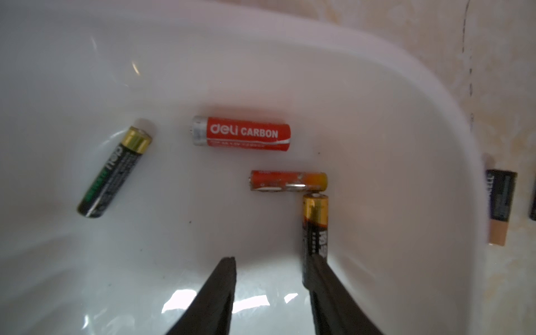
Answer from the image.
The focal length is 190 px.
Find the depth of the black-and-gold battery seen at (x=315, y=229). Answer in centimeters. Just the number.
10.2
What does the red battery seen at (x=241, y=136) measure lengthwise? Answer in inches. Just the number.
1.9
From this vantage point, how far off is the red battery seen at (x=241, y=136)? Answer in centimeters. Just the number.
9.3
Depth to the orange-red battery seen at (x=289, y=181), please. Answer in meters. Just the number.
0.103
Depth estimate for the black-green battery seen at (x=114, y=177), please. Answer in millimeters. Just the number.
87
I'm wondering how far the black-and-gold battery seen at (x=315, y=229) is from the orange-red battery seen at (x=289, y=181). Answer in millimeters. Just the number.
28
